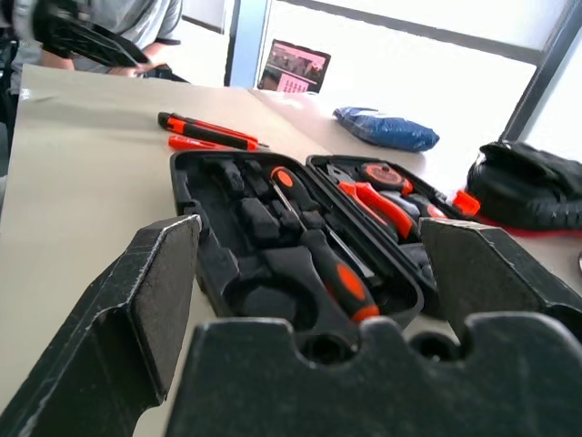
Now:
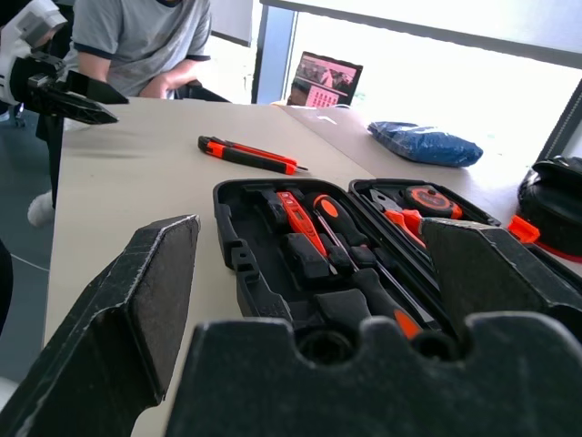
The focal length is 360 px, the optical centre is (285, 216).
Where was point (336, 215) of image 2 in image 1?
[291, 184]
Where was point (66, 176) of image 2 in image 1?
[20, 143]
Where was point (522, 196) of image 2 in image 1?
[470, 175]
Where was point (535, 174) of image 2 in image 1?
[482, 155]
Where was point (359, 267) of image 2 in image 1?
[308, 228]
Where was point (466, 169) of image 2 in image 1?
[423, 153]
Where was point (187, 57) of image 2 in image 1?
[157, 40]
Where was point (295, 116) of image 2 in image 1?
[260, 99]
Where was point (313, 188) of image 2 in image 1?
[271, 161]
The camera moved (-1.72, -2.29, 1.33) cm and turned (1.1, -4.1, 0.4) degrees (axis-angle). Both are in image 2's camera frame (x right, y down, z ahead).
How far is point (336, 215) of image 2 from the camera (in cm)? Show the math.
Match in image 1: (291, 184)
Lens distortion: small
With the camera's turn undone = (291, 184) rotated by (-1.1, 4.1, -0.4) degrees = (317, 191)
Shift in y = 191 − 215 = -24 px
Pixels from centre = 191 − 216 = -25 px
Depth = (focal length × move down − pixels from centre × move ahead) ÷ shift = (360 × (-2.29) − (-25) × 1.33) ÷ (-24) = (-824.4 − (-33.25)) ÷ (-24) = -791.15 ÷ (-24) = 33.0 cm
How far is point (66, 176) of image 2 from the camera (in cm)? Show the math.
Match in image 1: (20, 143)
Lens distortion: small
With the camera's turn undone = (20, 143) rotated by (-1.1, 4.1, -0.4) degrees = (58, 155)
Shift in y = 155 − 176 = -21 px
Pixels from centre = 155 − 216 = -61 px
Depth = (focal length × move down − pixels from centre × move ahead) ÷ shift = (360 × (-2.29) − (-61) × 1.33) ÷ (-21) = (-824.4 − (-81.13)) ÷ (-21) = -743.27 ÷ (-21) = 35.4 cm
